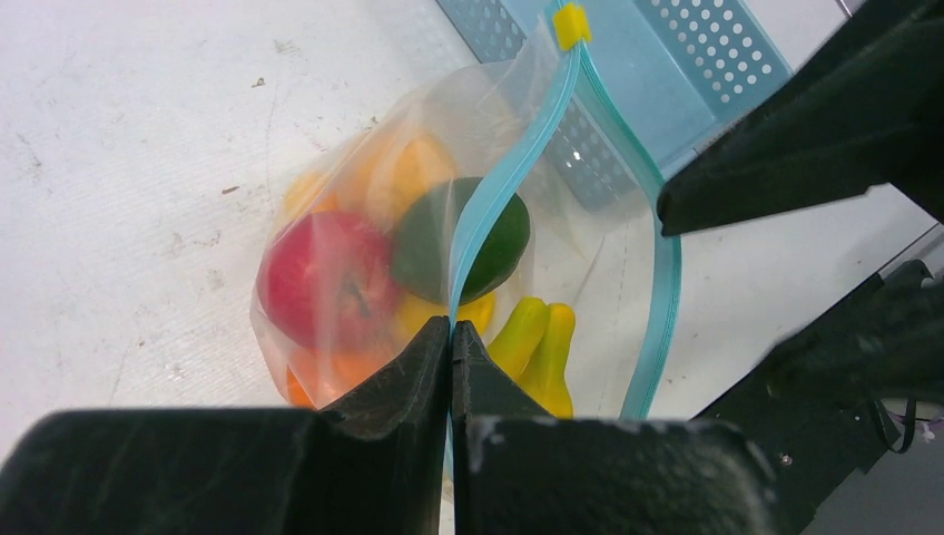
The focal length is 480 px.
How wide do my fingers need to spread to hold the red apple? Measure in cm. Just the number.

7.0

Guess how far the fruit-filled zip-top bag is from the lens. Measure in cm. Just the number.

25.5

